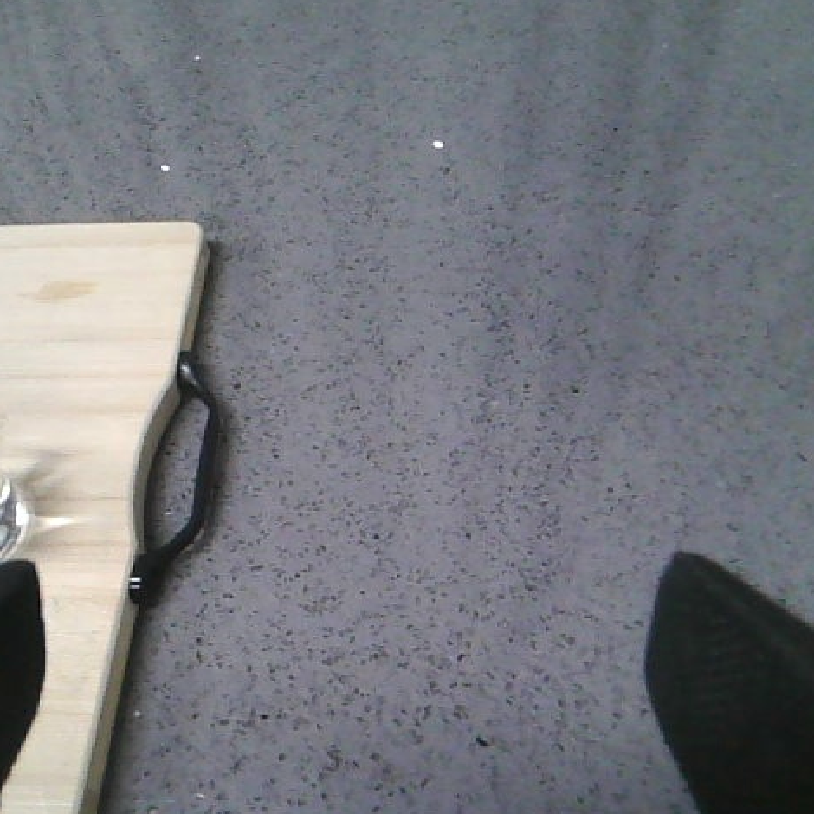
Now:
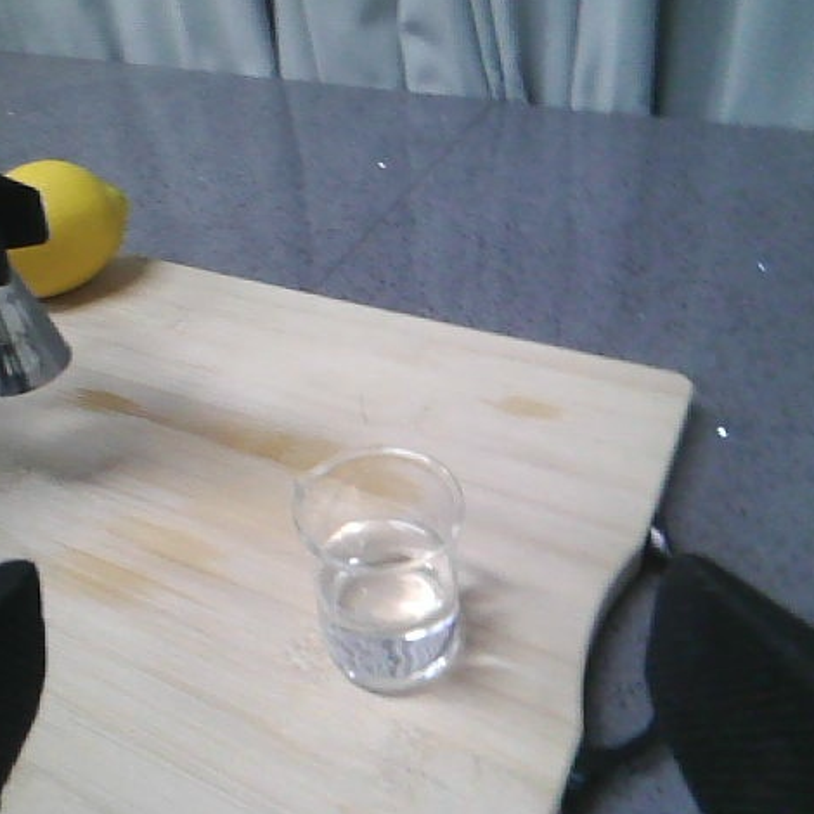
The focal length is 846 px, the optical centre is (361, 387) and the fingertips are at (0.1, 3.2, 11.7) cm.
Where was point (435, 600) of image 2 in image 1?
out of view
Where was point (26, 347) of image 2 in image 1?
out of view
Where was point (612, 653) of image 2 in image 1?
[167, 473]
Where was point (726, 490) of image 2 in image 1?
[243, 310]
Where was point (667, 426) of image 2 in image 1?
[184, 273]
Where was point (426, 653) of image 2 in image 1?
out of view
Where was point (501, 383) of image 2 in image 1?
[36, 274]
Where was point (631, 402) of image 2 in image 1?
[152, 259]
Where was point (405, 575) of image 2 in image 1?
out of view
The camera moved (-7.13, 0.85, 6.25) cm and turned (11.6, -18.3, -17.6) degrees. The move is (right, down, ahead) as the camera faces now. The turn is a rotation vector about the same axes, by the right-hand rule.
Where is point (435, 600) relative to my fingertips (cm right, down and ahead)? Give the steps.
In image 1: out of view, so can't triangulate
Depth by eye ≈ 26.1 cm
Right of the camera = (x - centre x) · depth / focal length = (435 - 361) · 26.1 / 846 = 2.3 cm
Down from the camera = (y - centre y) · depth / focal length = (600 - 387) · 26.1 / 846 = 6.6 cm
From the fingertips = (right, down, depth) - fingertips = (2.3, 6.6, 26.1) - (0.1, 3.2, 11.7) = (2.2, 3.4, 14.4) cm
Is that point where the fingertips would close? no
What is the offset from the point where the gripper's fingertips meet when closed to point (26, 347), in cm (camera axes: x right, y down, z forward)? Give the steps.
In image 1: out of view, so can't triangulate
Depth by eye ≈ 30.9 cm
Right of the camera = (x - centre x) · depth / focal length = (26 - 361) · 30.9 / 846 = -12.2 cm
Down from the camera = (y - centre y) · depth / focal length = (347 - 387) · 30.9 / 846 = -1.5 cm
From the fingertips = (right, down, depth) - fingertips = (-12.2, -1.5, 30.9) - (0.1, 3.2, 11.7) = (-12.3, -4.7, 19.2) cm
Is that point where the fingertips would close? no
